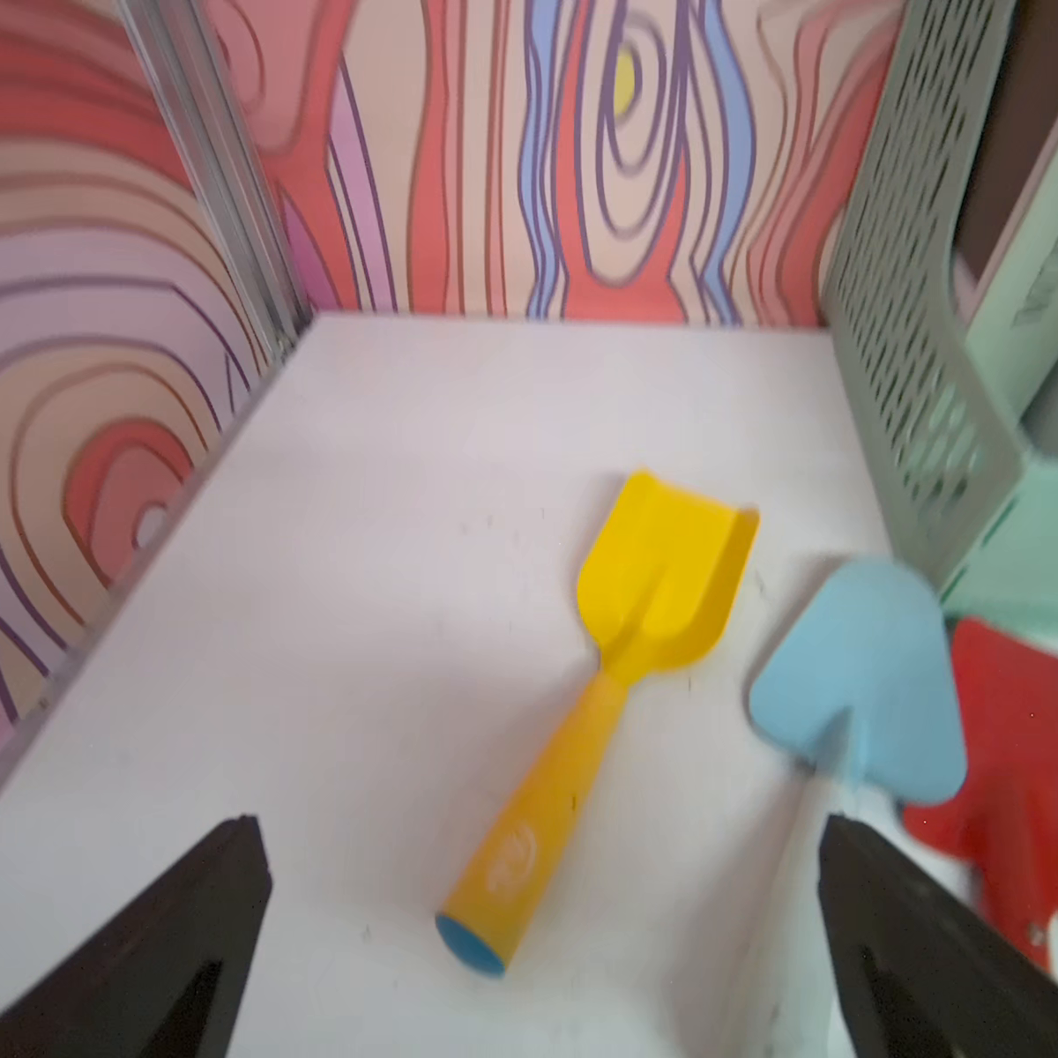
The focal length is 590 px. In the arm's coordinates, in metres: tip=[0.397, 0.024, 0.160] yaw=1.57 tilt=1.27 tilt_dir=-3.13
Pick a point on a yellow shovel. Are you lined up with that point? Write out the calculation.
Yellow shovel: pixel (658, 585)
Where the gripper would land if lowered vertically: (552, 1008)
Offset right in the image ≈ 0.053 m
Offset up in the image ≈ 0.143 m
Image right, in the arm's axes = (cos(yaw), sin(yaw)) = (cos(1.57), sin(1.57)) = (0.001, 1.000)
Image up, in the arm's axes = (-sin(yaw), cos(yaw)) = (-1.000, 0.001)
Move = offset right × image right + offset up × image up = 0.053 × (0.001, 1.000) + 0.143 × (-1.000, 0.001) = (-0.143, 0.053) m
Goal = tip + move = (0.397, 0.024) + (-0.143, 0.053) = (0.254, 0.077) m
Distance to move = √((-0.143)² + 0.053²) = 0.153 m
Lined up (within 0.02 m)? 0.153 ≥ 0.02, so no
